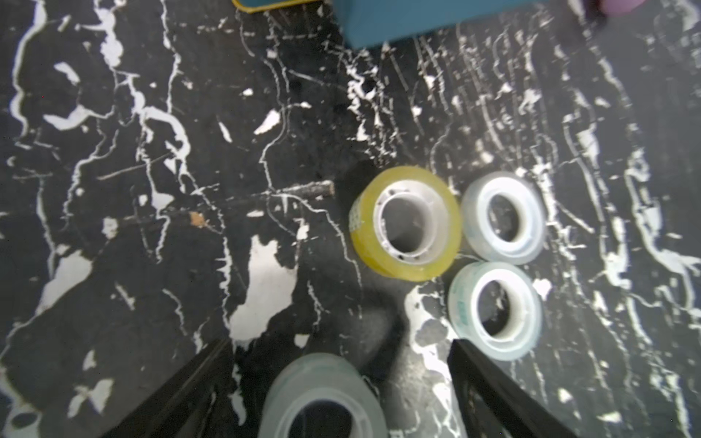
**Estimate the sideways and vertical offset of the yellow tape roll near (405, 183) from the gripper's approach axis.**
right 2.8 cm, then up 5.0 cm

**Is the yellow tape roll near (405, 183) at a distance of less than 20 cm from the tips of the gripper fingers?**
yes

